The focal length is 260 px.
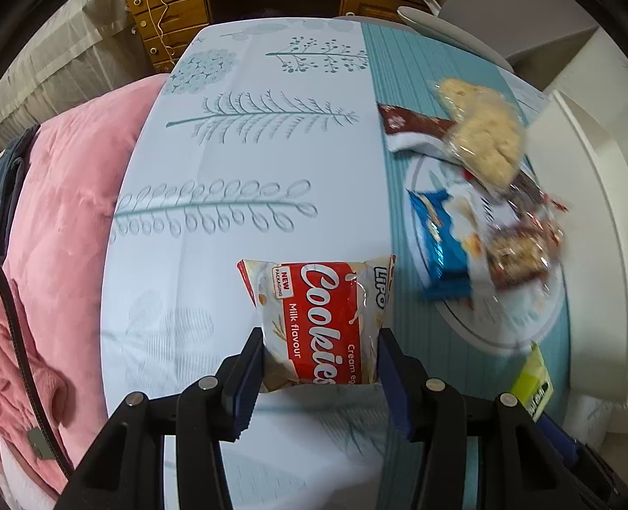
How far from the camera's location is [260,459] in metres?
0.12

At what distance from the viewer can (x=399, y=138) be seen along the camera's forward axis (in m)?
0.17

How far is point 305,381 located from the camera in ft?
0.34

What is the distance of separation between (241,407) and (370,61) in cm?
30.4

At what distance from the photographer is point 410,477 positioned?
123mm

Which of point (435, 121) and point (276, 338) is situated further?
point (435, 121)

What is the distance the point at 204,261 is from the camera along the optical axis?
15.3 centimetres

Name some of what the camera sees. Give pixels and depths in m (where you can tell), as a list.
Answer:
- cookie packet (319, 321): 0.109 m
- storage bin (605, 220)
- tabletop (244, 153): 0.173 m

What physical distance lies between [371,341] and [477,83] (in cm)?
34.2

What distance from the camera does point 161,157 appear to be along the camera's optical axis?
170 mm

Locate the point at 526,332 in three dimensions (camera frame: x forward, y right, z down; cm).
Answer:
(15.4, 17.7, 6.1)

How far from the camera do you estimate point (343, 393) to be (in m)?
0.14

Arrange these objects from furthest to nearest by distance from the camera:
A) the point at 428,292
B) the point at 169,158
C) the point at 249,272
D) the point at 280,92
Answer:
the point at 280,92 > the point at 169,158 > the point at 428,292 > the point at 249,272

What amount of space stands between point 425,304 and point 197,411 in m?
0.14

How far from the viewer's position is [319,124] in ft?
0.60

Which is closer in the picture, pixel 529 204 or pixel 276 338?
pixel 276 338

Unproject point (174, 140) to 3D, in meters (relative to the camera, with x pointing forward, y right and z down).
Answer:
(0.175, -0.113, -0.095)

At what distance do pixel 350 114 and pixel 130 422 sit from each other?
23.1cm
